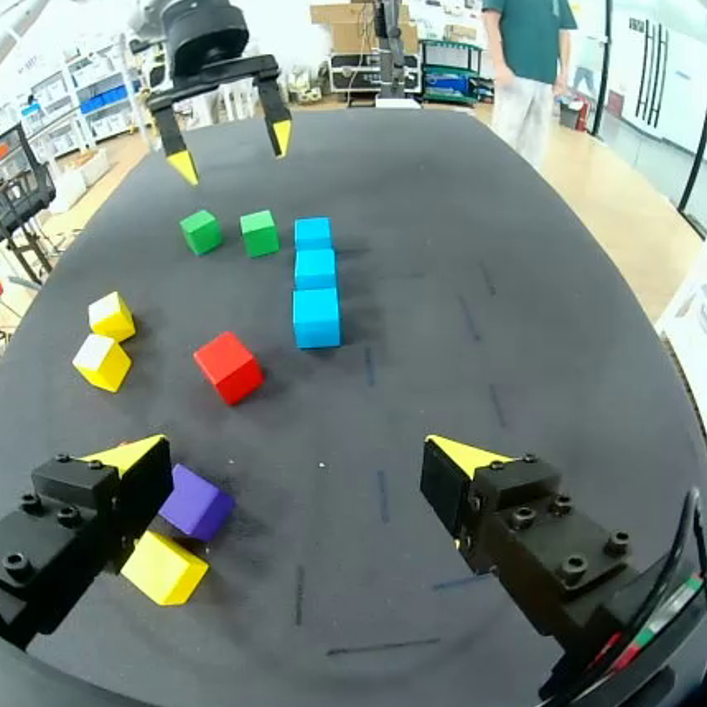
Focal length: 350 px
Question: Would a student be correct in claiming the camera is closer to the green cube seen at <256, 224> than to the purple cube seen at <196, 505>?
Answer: No

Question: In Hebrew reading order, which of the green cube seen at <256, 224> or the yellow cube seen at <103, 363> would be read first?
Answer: The green cube

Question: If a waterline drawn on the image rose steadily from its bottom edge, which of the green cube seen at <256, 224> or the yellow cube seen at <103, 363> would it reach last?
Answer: The green cube

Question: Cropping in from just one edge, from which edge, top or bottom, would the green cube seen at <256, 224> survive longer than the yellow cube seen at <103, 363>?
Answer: Bottom

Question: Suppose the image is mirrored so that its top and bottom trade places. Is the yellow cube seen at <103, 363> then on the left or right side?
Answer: Left

